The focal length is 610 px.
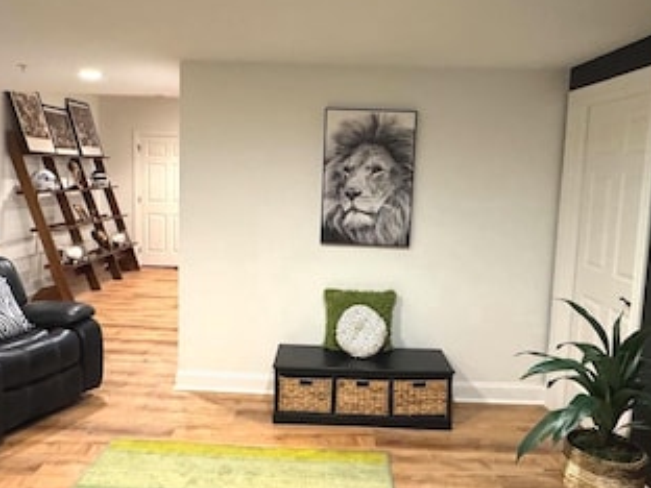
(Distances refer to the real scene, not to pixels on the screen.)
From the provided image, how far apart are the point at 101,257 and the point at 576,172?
222 inches

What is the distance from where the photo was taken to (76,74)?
4.64 meters

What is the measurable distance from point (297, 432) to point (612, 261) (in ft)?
6.56

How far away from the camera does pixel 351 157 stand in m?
3.98

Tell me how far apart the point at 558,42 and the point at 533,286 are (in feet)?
5.31

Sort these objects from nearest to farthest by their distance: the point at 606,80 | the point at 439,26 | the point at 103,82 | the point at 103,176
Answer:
the point at 439,26, the point at 606,80, the point at 103,82, the point at 103,176

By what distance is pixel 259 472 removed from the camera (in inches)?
119

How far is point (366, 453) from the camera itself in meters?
3.30

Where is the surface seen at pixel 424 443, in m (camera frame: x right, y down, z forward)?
(0.57, 1.16, 3.47)

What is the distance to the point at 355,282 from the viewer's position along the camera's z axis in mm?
4085

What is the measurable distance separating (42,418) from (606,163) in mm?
3590

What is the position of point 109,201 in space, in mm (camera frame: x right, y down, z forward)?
(-2854, -552, 7939)

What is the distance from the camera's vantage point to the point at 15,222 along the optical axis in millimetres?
6394

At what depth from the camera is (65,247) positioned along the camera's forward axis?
7015 mm

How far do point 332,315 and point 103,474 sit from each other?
168 cm

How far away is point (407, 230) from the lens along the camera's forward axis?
4.04m

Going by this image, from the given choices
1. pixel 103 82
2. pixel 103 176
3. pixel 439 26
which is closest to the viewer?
pixel 439 26

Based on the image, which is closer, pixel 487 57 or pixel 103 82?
pixel 487 57

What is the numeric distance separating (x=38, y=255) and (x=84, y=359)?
3.53 m

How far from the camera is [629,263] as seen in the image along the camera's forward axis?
307cm

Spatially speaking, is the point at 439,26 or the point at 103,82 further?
the point at 103,82

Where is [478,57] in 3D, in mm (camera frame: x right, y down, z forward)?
(881, -1071, 3564)

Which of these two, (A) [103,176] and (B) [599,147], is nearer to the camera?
(B) [599,147]
